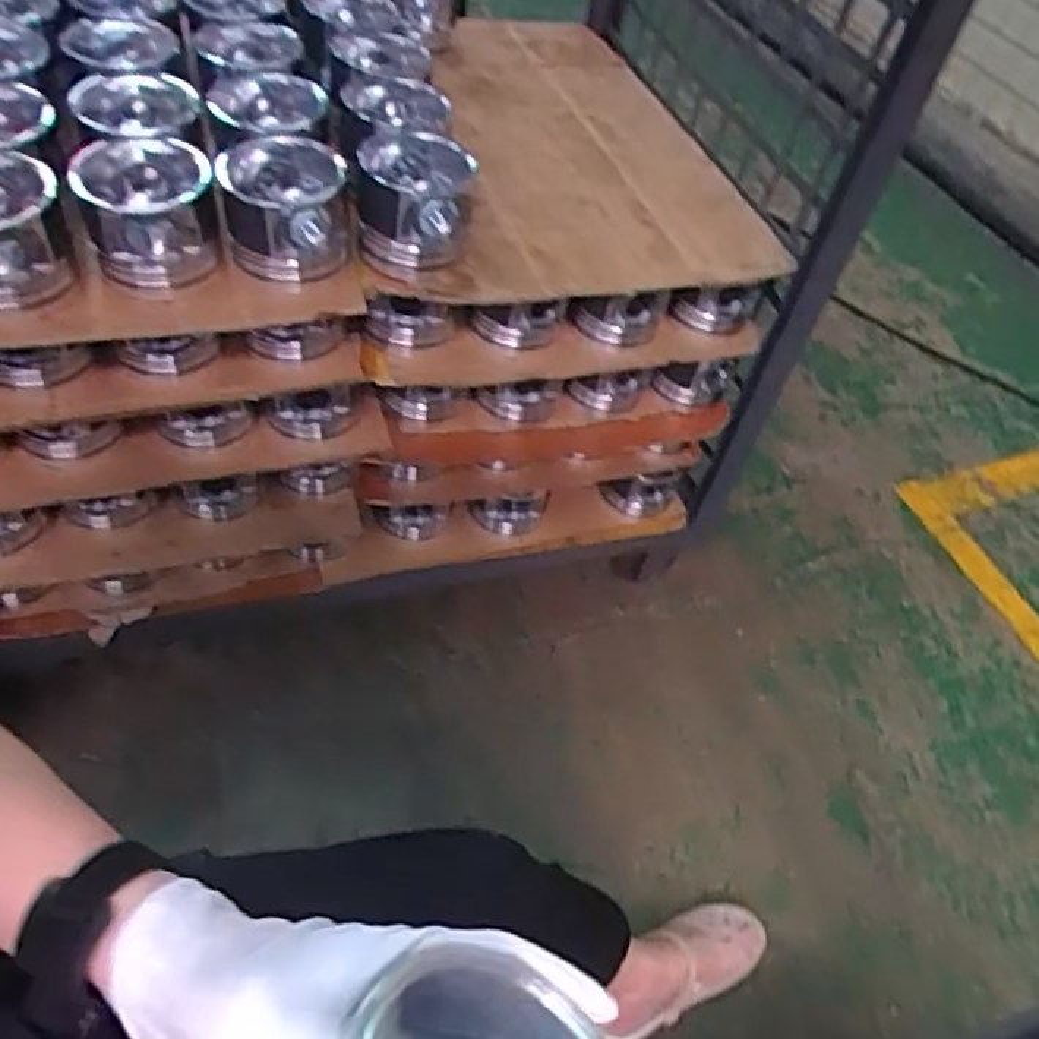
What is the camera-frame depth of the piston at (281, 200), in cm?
79.5
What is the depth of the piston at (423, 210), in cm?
83.8
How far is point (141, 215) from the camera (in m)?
0.724
